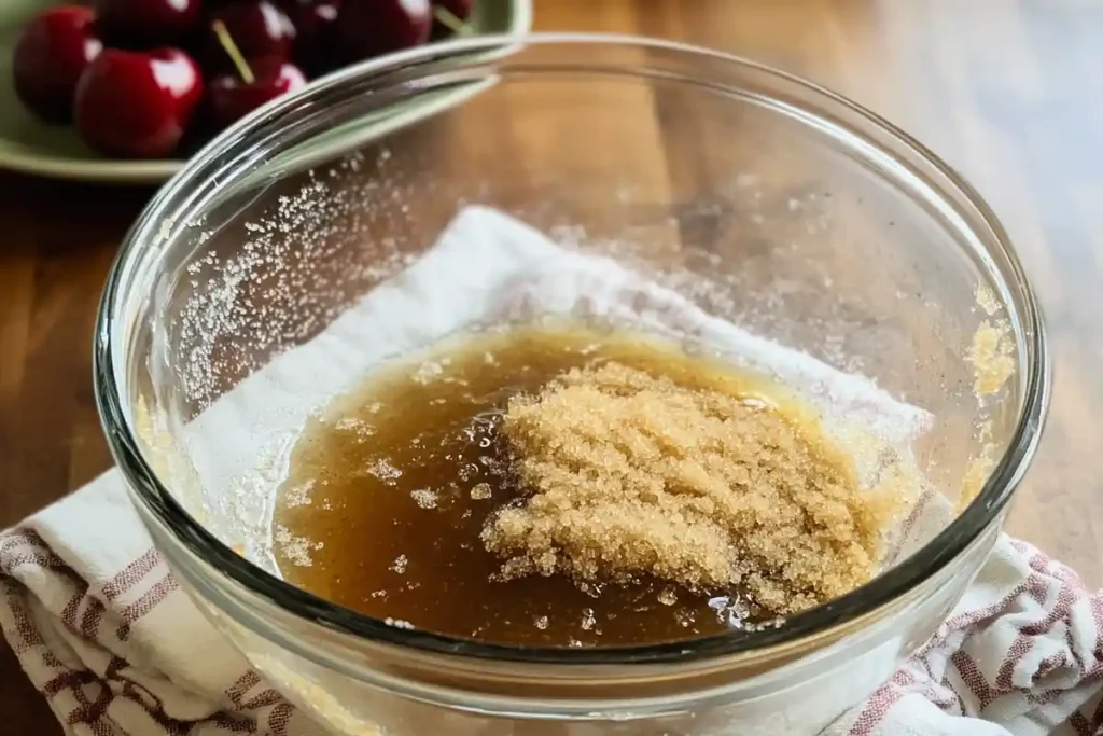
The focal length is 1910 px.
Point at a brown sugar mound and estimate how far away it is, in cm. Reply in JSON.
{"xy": [681, 491], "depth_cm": 34.9}
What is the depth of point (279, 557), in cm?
35.4
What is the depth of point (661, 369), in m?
0.402
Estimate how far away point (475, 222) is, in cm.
43.5
